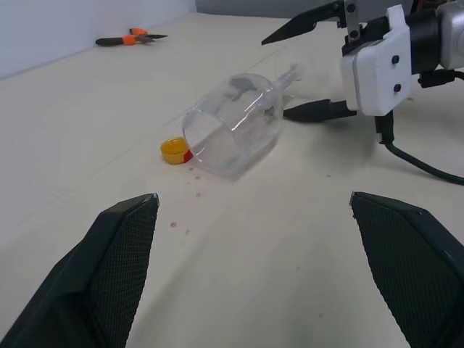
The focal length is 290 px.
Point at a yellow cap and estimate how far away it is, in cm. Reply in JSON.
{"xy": [176, 152], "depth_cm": 26.5}
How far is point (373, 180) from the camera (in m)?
0.23
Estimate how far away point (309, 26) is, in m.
0.26
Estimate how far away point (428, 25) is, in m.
0.20
